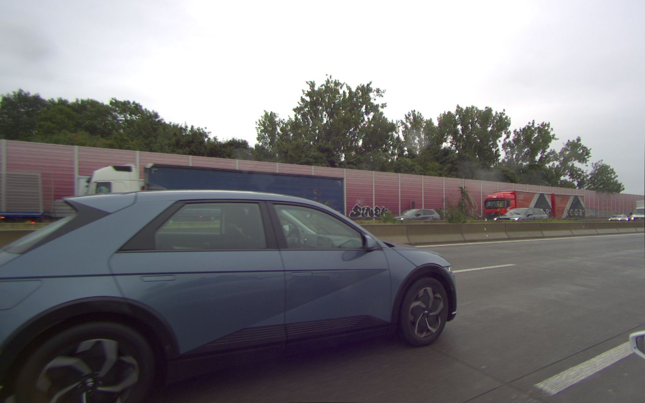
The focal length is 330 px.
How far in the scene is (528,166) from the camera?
2416 inches

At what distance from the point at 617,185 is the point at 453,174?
49882 mm

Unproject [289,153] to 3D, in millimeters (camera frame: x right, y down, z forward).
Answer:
(-4120, -5660, 38723)

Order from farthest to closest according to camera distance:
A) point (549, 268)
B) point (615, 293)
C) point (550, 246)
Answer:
point (550, 246) → point (549, 268) → point (615, 293)

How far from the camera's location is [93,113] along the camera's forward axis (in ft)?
171

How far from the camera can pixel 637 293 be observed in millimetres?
5942

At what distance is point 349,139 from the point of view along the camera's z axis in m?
71.5

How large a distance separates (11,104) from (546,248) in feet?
226

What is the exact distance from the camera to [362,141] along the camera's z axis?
3026 inches

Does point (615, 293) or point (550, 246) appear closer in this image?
point (615, 293)

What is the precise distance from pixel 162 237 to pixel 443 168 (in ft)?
160

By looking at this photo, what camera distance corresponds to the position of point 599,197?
227 feet

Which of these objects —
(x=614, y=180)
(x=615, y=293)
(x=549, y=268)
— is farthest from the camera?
(x=614, y=180)

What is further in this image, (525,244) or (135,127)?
(135,127)

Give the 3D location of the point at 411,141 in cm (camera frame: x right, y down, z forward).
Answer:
(1878, -1305, 7195)

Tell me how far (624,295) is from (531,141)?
73.7m

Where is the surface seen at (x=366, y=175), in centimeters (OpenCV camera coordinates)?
(485, -316, 3832)

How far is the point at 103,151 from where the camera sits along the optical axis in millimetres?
25565

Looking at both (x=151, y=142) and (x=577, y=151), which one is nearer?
(x=151, y=142)

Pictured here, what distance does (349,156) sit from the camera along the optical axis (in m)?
46.7

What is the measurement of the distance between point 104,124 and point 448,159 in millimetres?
54804

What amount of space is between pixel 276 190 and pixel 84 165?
1502cm

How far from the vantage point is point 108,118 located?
5037cm
